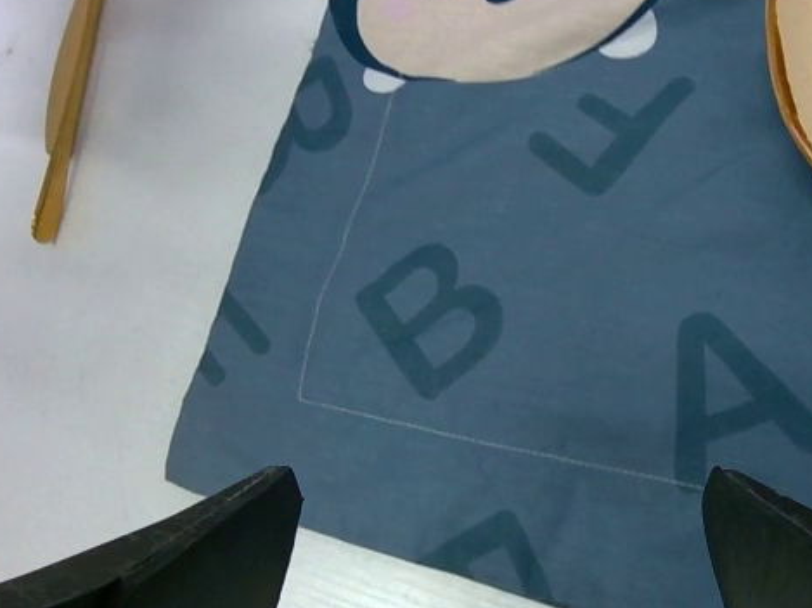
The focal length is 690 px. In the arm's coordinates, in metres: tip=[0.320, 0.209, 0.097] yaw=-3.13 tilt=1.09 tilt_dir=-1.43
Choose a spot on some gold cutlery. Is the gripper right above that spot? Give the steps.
Gold cutlery: at (61, 113)
Where the gripper would land: (567, 501)
Error right in the image ≈ -0.247 m
Error up in the image ≈ 0.194 m
Image right, in the arm's axes = (cos(yaw), sin(yaw)) = (cos(-3.13), sin(-3.13)) = (-1.000, -0.012)
Image up, in the arm's axes = (-sin(yaw), cos(yaw)) = (0.012, -1.000)
Move = error right · image right + error up · image up = -0.247 · (-1.000, -0.012) + 0.194 · (0.012, -1.000) = (0.249, -0.191) m
New position = tip + move = (0.320, 0.209) + (0.249, -0.191) = (0.569, 0.018) m
Length of the move = √(0.249² + (-0.191)²) = 0.314 m
Lined up (within 0.02 m)? 0.314 ≥ 0.02, so no
